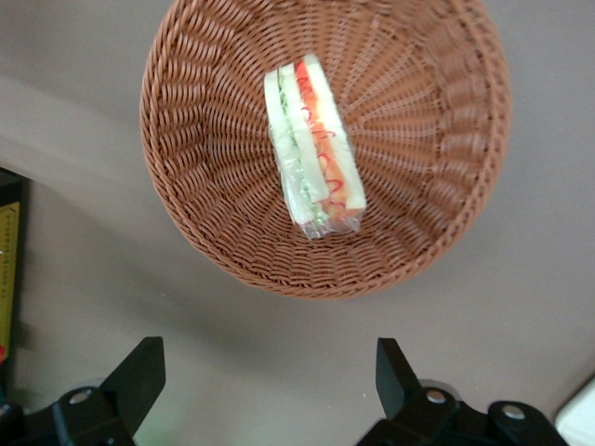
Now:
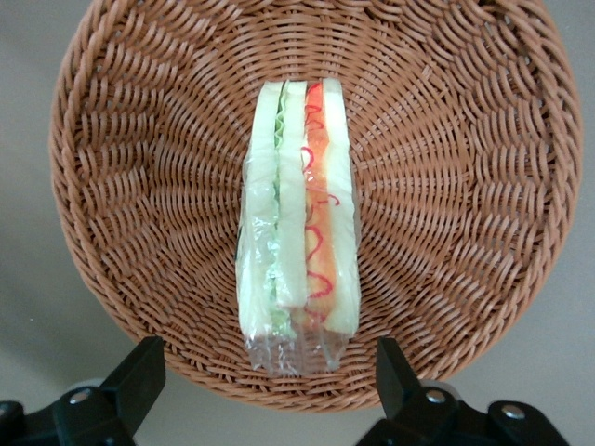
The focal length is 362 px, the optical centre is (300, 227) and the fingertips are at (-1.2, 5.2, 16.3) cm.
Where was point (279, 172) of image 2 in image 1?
[291, 128]
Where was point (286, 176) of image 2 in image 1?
[297, 128]
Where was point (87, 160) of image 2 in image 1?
[171, 166]
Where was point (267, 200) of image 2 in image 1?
[289, 147]
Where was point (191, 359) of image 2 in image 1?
[277, 279]
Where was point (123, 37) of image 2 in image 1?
[168, 79]
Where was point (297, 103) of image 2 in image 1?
[290, 80]
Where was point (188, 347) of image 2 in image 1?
[272, 272]
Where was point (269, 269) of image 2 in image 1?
[302, 182]
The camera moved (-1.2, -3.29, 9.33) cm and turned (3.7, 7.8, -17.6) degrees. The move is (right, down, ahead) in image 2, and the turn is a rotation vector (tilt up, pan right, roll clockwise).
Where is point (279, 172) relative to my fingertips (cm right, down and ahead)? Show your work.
Same point in image 1: (291, 128)
Lens distortion: small
With the camera's turn undone = (291, 128) rotated by (-3.7, -7.8, 17.6) degrees = (269, 146)
Shift in y = 146 - 172 = -26 px
Pixels from centre = 146 - 227 = -81 px
Depth = (focal length * move down - pixels from centre * move ahead) / shift = (362 * (-3.29) - (-81) * 9.33) / (-26) = (-1190.98 - (-755.73)) / (-26) = -435.25 / (-26) = 16.7 cm
Right of the camera = (x - centre x) * depth / focal length = (279 - 300) * 16.7 / 362 = -1.0 cm
Down from the camera = (y - centre y) * depth / focal length = (172 - 227) * 16.7 / 362 = -2.5 cm
From the fingertips = (right, down, depth) - fingertips = (-1.0, -2.5, 16.7) - (-1.2, 5.2, 16.3) = (0.2, -7.7, 0.4) cm
Is that point where the fingertips would close? no
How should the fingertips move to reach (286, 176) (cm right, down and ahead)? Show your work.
Same point in image 1: (297, 128)
Lens distortion: small
With the camera's turn undone = (297, 128) rotated by (-3.7, -7.8, 17.6) degrees = (275, 148)
Shift in y = 148 - 176 = -28 px
Pixels from centre = 148 - 227 = -79 px
Depth = (focal length * move down - pixels from centre * move ahead) / shift = (362 * (-3.29) - (-79) * 9.33) / (-28) = (-1190.98 - (-737.07)) / (-28) = -453.91 / (-28) = 16.2 cm
Right of the camera = (x - centre x) * depth / focal length = (286 - 300) * 16.2 / 362 = -0.6 cm
Down from the camera = (y - centre y) * depth / focal length = (176 - 227) * 16.2 / 362 = -2.3 cm
From the fingertips = (right, down, depth) - fingertips = (-0.6, -2.3, 16.2) - (-1.2, 5.2, 16.3) = (0.6, -7.5, -0.1) cm
Is that point where the fingertips would close? no
